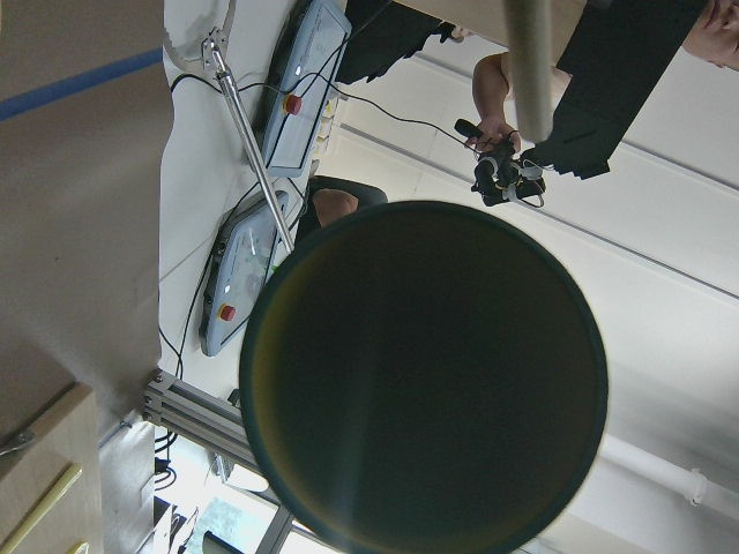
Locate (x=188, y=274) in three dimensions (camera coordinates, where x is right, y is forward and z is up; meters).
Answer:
(-0.290, 0.859, 0.009)

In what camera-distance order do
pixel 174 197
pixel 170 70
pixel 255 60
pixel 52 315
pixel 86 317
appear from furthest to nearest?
1. pixel 255 60
2. pixel 174 197
3. pixel 170 70
4. pixel 86 317
5. pixel 52 315

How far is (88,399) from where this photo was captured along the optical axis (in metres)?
0.472

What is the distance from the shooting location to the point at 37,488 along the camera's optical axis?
17.90 inches

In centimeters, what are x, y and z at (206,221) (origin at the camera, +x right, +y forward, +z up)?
(-25.5, 83.6, 9.2)

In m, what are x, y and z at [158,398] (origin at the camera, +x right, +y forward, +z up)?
(-0.240, 0.609, -0.135)

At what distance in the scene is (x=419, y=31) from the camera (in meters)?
1.179

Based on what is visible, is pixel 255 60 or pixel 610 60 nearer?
pixel 255 60

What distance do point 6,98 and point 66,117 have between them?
0.046m

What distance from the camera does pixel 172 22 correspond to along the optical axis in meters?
0.551

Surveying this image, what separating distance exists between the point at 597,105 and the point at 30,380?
873 mm

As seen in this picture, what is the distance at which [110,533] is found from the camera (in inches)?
28.01

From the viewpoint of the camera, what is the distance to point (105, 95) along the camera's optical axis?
0.355 metres

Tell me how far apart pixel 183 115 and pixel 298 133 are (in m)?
0.334

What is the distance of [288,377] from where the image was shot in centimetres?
19.5

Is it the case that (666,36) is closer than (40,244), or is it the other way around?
(40,244)

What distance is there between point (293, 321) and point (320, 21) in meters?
0.782

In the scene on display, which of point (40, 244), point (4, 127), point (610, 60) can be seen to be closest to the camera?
point (4, 127)

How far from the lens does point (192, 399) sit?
0.614 metres

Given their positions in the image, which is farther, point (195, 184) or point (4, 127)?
point (195, 184)

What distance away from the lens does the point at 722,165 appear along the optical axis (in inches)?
81.87

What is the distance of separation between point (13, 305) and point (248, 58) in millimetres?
506

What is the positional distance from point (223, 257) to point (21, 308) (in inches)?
21.11
